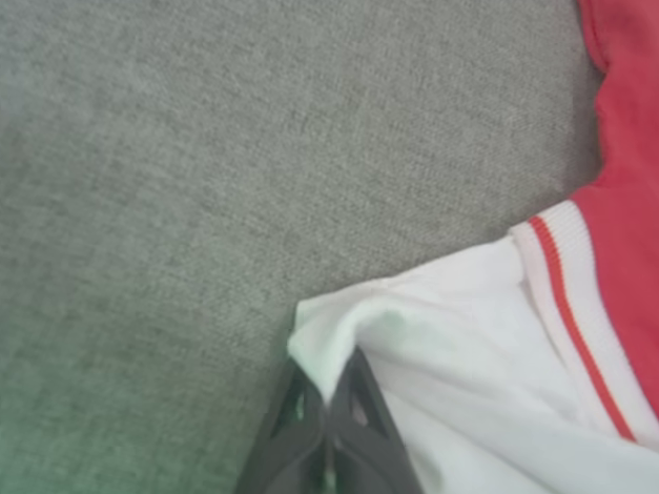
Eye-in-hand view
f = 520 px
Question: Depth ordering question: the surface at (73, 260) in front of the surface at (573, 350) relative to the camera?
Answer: Yes.

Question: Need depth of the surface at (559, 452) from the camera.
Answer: 9.7 cm.

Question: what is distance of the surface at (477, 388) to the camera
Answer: 9.8 cm.

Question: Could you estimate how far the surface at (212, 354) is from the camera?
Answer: 8.9 cm.

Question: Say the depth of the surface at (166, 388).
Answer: 8.6 cm.

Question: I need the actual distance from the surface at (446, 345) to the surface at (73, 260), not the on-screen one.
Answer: 6.8 cm.

